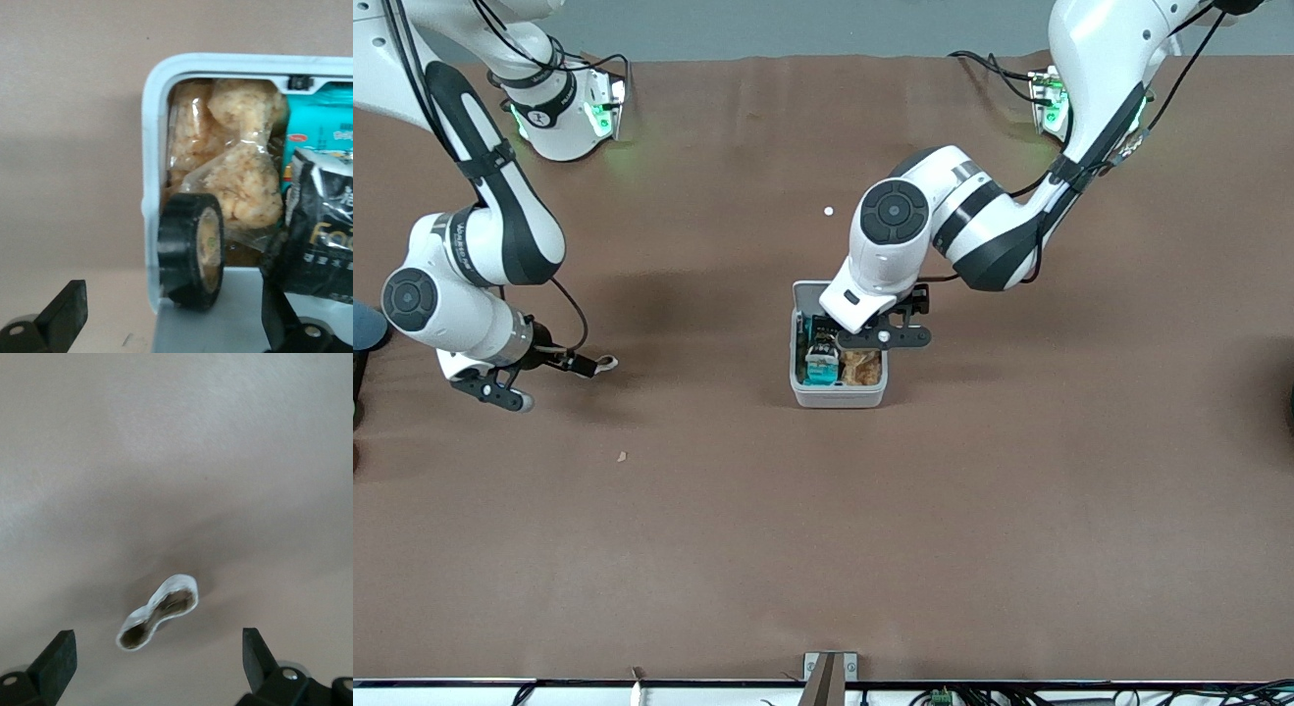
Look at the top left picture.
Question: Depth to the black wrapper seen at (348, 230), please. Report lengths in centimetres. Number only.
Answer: 14.3

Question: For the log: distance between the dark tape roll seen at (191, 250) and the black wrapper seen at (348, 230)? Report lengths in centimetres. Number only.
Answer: 7.7

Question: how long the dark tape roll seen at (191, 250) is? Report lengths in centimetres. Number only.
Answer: 6.3

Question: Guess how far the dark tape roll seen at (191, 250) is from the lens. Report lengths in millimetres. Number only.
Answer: 143

